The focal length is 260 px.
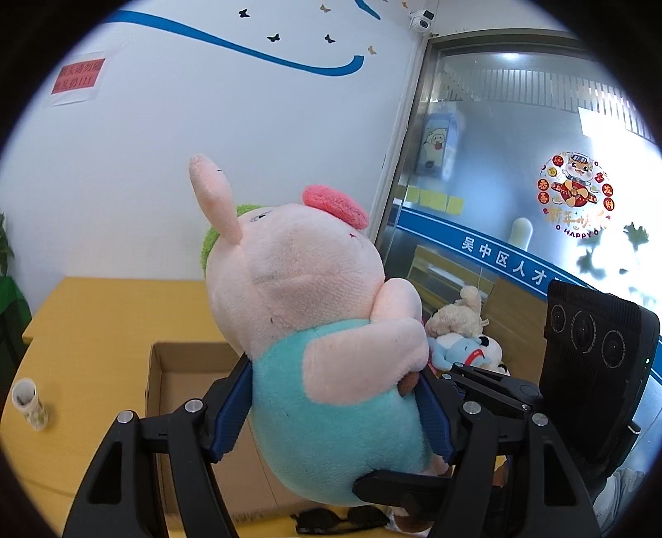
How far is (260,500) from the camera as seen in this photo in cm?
26.4

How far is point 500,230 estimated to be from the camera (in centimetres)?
75.8

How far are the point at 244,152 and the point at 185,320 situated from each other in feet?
1.920

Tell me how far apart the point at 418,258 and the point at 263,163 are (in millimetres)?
759

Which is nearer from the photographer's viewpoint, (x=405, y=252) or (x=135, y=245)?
(x=135, y=245)

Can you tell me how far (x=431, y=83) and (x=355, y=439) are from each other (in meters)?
1.448

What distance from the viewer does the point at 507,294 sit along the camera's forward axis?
2.418 feet

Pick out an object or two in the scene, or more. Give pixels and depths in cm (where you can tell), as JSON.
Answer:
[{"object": "desk", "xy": [83, 315]}, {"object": "paper cup", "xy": [29, 404]}, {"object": "plush pig", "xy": [327, 364], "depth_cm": 8.0}]

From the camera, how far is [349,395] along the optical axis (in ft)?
0.256

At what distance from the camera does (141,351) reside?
1.503ft

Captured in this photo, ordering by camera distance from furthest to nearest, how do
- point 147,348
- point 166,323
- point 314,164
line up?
point 314,164, point 166,323, point 147,348

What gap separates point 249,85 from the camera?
640 mm

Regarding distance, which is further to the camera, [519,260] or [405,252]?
[405,252]

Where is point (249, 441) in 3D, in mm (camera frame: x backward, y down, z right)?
(-362, 266, -142)

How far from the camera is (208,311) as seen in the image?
0.706 m

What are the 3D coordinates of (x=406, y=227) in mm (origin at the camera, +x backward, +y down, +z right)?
(-1138, -280, 348)

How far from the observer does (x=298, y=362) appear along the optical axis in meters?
0.084

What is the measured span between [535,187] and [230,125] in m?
1.071
